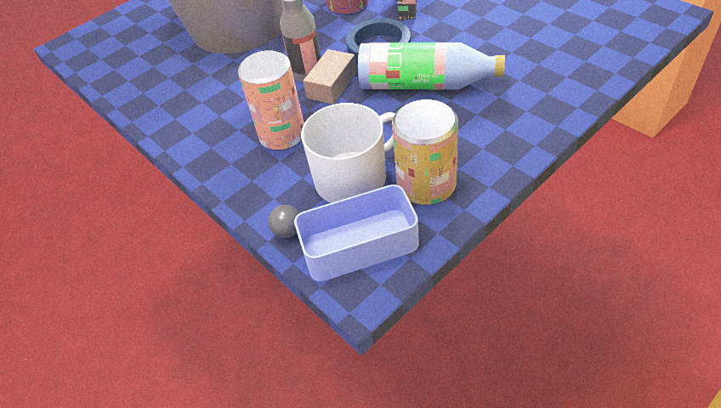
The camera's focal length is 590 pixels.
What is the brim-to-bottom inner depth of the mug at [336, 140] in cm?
8.2
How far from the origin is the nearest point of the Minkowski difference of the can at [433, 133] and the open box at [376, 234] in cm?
1.5
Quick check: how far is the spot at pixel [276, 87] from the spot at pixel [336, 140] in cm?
10.4
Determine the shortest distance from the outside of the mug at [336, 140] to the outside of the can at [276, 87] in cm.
5.1
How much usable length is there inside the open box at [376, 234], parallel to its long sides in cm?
12.7
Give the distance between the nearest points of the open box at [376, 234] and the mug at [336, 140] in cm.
2.3
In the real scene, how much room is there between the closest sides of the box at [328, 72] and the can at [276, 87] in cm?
5.0
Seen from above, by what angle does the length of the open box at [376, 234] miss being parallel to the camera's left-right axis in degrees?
18
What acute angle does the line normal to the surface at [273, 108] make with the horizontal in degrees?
0
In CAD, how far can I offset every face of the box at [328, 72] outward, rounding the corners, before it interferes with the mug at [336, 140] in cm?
10.3
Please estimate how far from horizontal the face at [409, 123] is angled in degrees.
0
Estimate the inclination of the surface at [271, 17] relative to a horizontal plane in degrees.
79
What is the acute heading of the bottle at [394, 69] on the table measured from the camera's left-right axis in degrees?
8
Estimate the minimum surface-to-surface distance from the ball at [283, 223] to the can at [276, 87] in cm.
12.1
